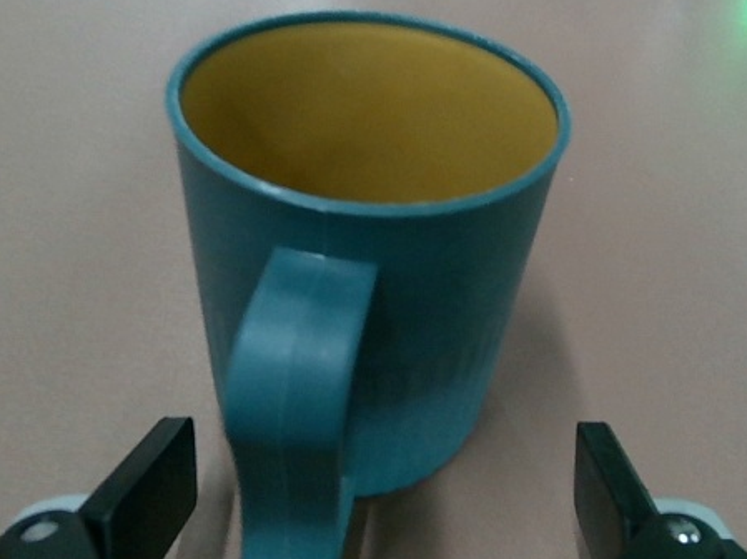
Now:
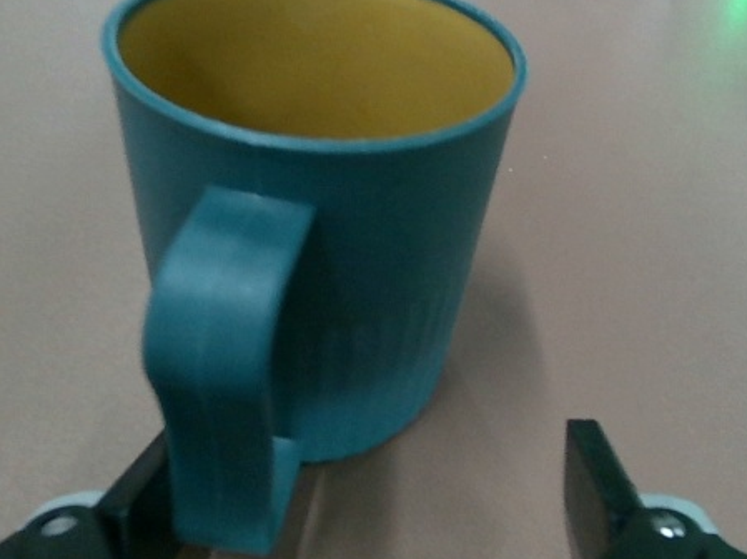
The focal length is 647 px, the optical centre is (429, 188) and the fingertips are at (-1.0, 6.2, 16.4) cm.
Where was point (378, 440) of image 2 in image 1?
[426, 473]
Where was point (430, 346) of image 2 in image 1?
[475, 383]
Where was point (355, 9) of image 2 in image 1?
[395, 54]
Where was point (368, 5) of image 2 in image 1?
[408, 51]
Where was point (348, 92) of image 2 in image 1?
[387, 132]
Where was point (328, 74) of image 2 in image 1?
[368, 116]
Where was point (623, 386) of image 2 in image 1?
[651, 404]
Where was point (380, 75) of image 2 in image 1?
[419, 117]
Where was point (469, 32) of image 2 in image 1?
[511, 78]
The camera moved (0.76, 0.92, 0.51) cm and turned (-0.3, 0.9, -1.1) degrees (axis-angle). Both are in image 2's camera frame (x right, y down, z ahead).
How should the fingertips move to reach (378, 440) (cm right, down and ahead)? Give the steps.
Match in image 1: (426, 473)
Lens distortion: small
With the camera's turn undone = (426, 473) rotated by (0.3, -0.9, 1.1) degrees = (410, 469)
Shift in x = 410 − 378 = 32 px
Pixels from centre = 410 − 429 = -19 px
Depth = (focal length × move right − pixels from centre × move ahead) ÷ shift = (647 × 0.76 − (-19) × 0.51) ÷ 32 = (491.72 − (-9.69)) ÷ 32 = 501.41 ÷ 32 = 15.7 cm
Right of the camera = (x − centre x) × depth ÷ focal length = (378 − 429) × 15.7 ÷ 647 = -1.2 cm
Down from the camera = (y − centre y) × depth ÷ focal length = (440 − 188) × 15.7 ÷ 647 = 6.1 cm
Offset = (right, down, depth) − fingertips = (-1.2, 6.1, 15.7) − (-1.0, 6.2, 16.4) = (-0.2, -0.1, -0.7) cm
Is that point where the fingertips would close? yes
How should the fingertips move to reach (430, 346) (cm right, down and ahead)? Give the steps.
Match in image 1: (475, 383)
Lens distortion: small
With the camera's turn undone = (475, 383) rotated by (0.3, -0.9, 1.1) degrees = (461, 380)
Shift in y = 380 − 346 = 34 px
Pixels from centre = 380 − 188 = 192 px
Depth = (focal length × move down − pixels from centre × move ahead) ÷ shift = (647 × 0.92 − 192 × 0.51) ÷ 34 = (595.24 − 97.92) ÷ 34 = 497.32 ÷ 34 = 14.6 cm
Right of the camera = (x − centre x) × depth ÷ focal length = (430 − 429) × 14.6 ÷ 647 = 0.0 cm
Down from the camera = (y − centre y) × depth ÷ focal length = (346 − 188) × 14.6 ÷ 647 = 3.6 cm
Offset = (right, down, depth) − fingertips = (0.0, 3.6, 14.6) − (-1.0, 6.2, 16.4) = (1.0, -2.6, -1.8) cm
Is that point where the fingertips would close? no
